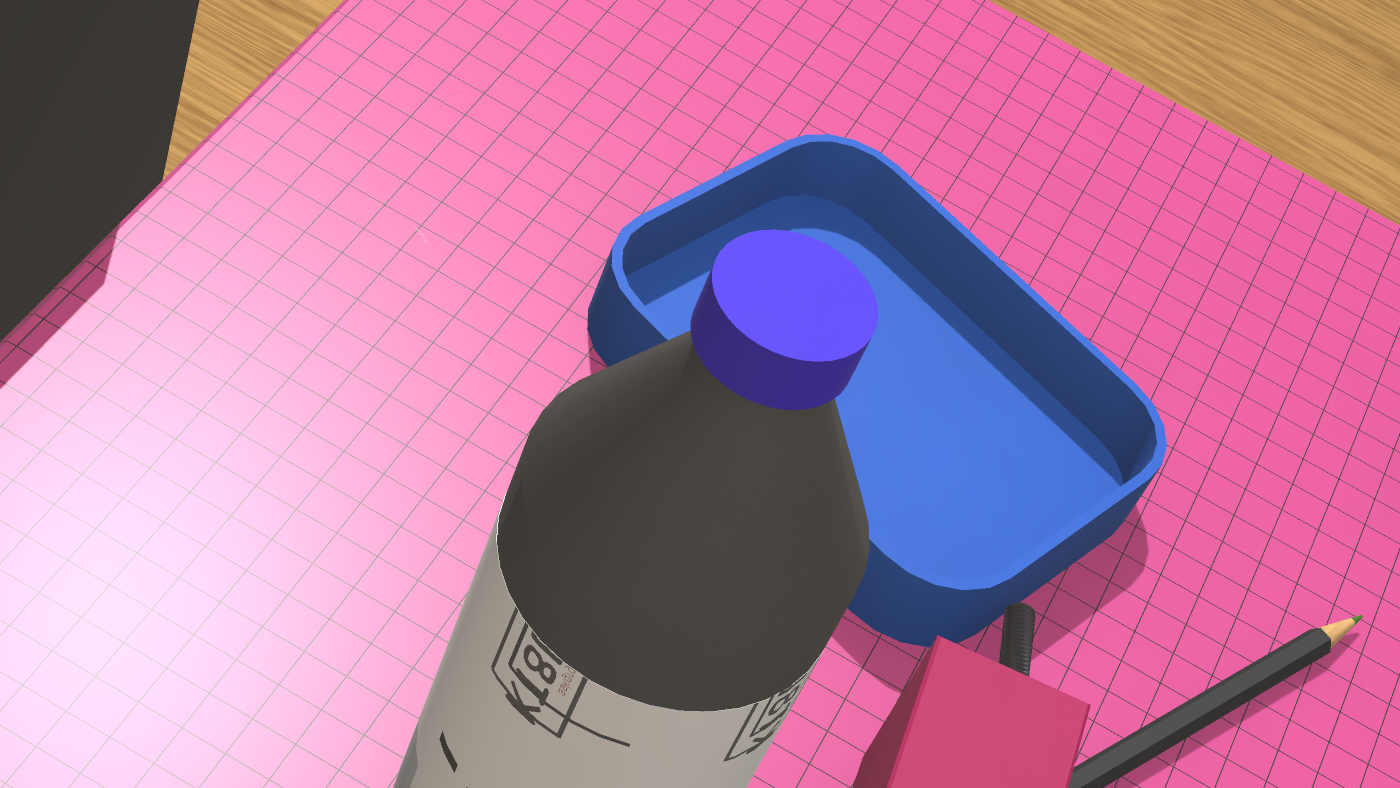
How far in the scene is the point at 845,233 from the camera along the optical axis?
762mm

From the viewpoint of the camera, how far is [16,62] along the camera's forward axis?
0.890 metres

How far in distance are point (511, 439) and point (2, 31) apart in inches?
11.21

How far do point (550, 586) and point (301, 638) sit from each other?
0.497 ft

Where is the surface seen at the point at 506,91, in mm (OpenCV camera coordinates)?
(-55, -86, 764)

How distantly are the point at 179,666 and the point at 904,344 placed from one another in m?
0.229

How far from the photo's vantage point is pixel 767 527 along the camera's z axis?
0.477 m

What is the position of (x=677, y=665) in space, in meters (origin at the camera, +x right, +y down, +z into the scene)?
(-0.004, 0.049, 0.487)

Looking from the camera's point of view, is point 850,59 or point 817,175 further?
point 850,59

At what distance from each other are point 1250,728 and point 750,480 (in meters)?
0.265

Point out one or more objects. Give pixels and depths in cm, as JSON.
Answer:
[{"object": "tray", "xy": [936, 391], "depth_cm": 73.2}]

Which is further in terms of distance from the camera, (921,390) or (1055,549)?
(921,390)

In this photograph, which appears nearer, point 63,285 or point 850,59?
point 63,285

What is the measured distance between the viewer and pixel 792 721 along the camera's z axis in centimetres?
65.1

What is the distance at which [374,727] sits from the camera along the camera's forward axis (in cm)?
61.5

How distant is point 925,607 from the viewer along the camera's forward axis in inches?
26.19

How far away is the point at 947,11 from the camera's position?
84.6cm

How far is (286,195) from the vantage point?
2.341 ft
